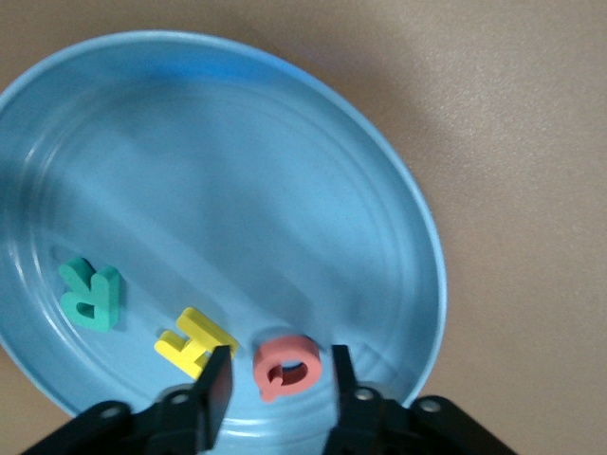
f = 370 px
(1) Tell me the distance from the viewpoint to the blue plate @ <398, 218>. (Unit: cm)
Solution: Roughly 13.6 cm.
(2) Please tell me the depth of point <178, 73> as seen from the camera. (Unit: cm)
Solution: Roughly 12.6 cm.
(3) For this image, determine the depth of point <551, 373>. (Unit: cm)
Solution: Roughly 16.4 cm.
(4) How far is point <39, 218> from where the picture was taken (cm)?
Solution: Roughly 15.7 cm.
